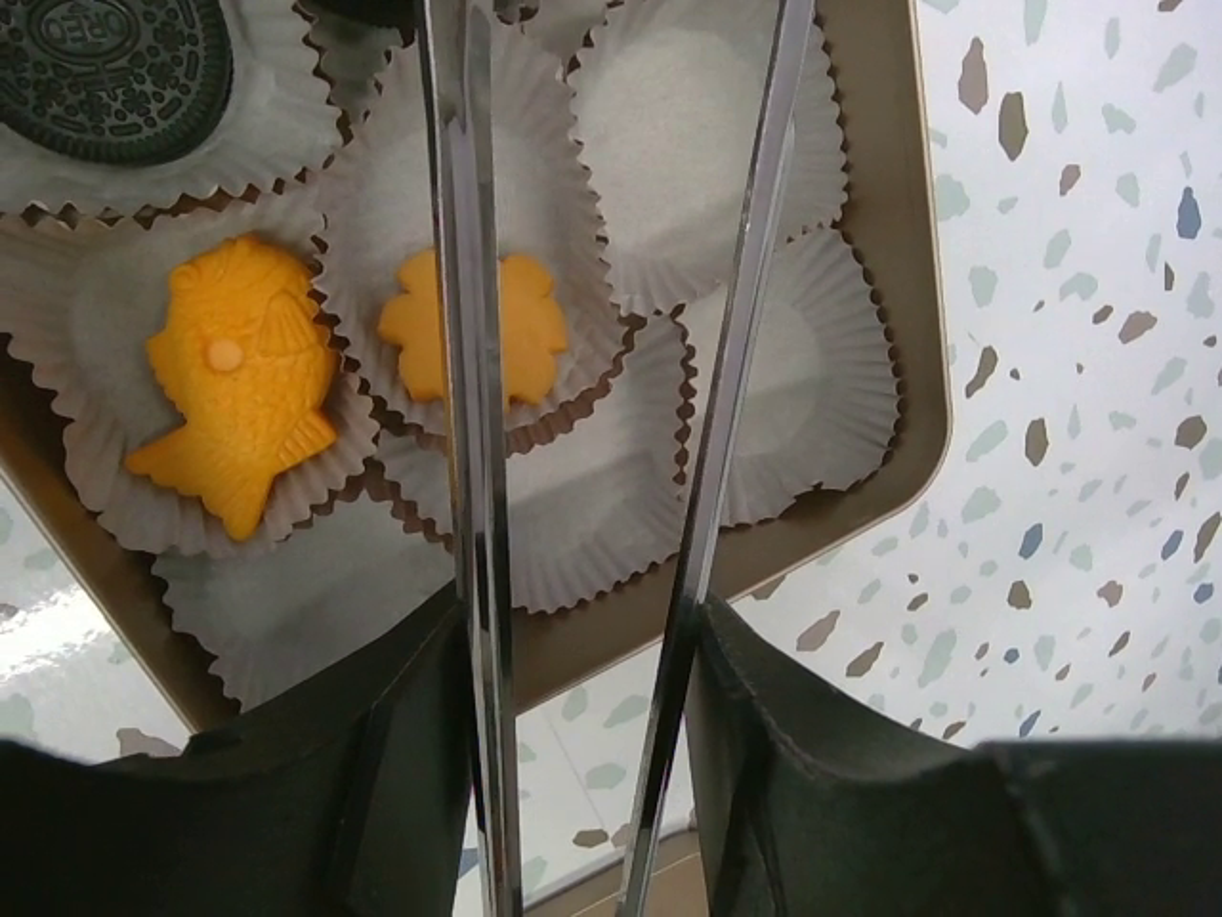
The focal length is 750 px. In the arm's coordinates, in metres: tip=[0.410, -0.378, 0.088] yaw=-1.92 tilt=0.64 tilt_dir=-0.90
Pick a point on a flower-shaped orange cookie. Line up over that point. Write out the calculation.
Flower-shaped orange cookie: at (531, 333)
Going straight down, the gripper lands at: (505, 488)
Error right in the image ≈ 0.004 m
Error up in the image ≈ 0.044 m
Image right, in the arm's axes = (cos(yaw), sin(yaw)) = (cos(-1.92), sin(-1.92)) = (-0.342, -0.940)
Image up, in the arm's axes = (-sin(yaw), cos(yaw)) = (0.940, -0.342)
Move = error right * image right + error up * image up = 0.004 * (-0.342, -0.940) + 0.044 * (0.940, -0.342) = (0.040, -0.019) m
Goal = tip + move = (0.410, -0.378) + (0.040, -0.019) = (0.450, -0.397) m
Distance to move = sqrt(0.040^2 + (-0.019)^2) = 0.044 m
Lined up before the move (within 0.02 m)? 0.044 >= 0.02, so no
